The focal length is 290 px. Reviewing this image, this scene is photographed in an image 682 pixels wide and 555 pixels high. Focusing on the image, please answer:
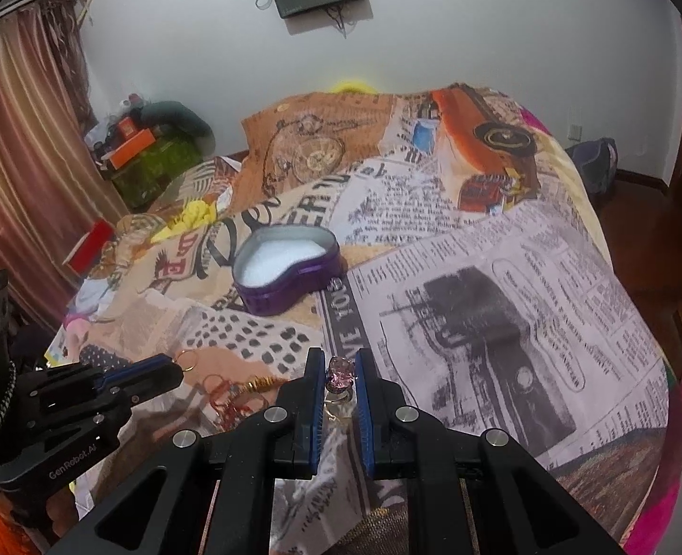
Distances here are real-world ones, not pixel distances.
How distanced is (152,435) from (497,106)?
2.817 ft

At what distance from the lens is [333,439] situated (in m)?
0.142

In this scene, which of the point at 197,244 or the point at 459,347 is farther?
the point at 197,244

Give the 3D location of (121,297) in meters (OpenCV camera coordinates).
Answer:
(-0.375, 0.032, 0.398)

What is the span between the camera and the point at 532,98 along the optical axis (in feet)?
3.396

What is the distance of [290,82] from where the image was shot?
1.277 meters

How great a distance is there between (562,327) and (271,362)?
0.224m

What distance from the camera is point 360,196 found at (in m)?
0.362

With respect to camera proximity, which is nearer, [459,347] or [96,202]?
[459,347]

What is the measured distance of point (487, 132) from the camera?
555 millimetres

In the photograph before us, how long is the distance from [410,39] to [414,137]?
37.11 inches

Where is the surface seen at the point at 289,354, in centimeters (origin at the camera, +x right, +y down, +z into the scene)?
(-3.8, 5.7, 20.8)

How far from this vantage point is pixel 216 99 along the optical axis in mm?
1383

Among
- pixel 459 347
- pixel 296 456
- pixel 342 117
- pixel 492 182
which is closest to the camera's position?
pixel 296 456

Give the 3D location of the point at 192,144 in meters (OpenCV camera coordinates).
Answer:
(-0.944, -0.865, 1.574)

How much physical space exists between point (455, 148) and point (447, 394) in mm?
545

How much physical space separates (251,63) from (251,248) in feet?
4.871

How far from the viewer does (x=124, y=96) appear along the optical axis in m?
1.334

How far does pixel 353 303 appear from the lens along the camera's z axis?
0.804 ft

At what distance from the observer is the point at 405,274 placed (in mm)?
255

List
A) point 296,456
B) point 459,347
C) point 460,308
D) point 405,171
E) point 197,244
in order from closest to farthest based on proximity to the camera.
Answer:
point 296,456, point 459,347, point 460,308, point 197,244, point 405,171

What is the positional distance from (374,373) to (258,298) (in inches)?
6.38
